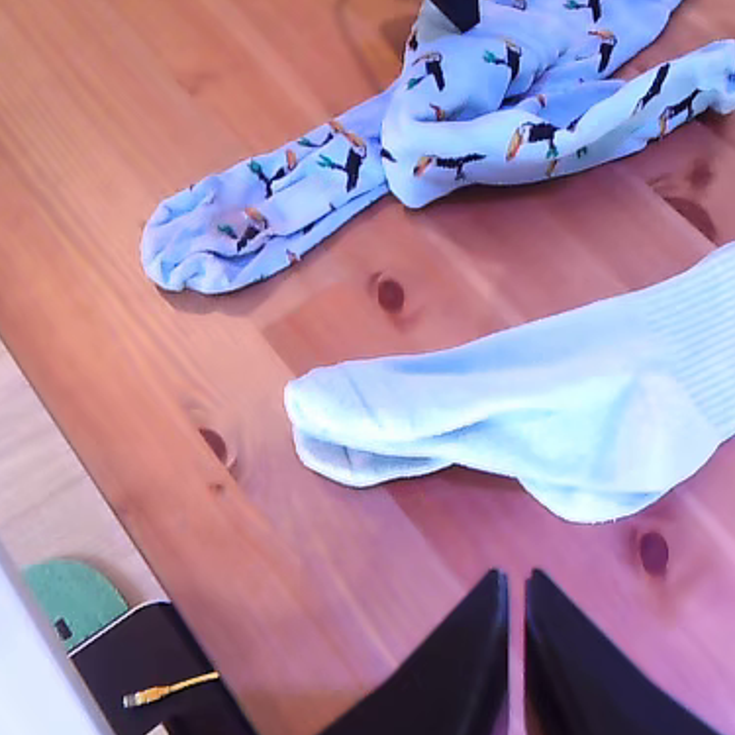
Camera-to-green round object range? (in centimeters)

110.1

